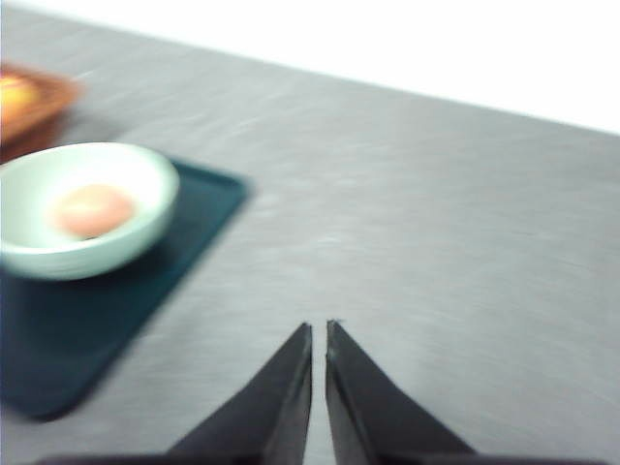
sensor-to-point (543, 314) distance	36 cm
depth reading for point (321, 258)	39 cm
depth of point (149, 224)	33 cm
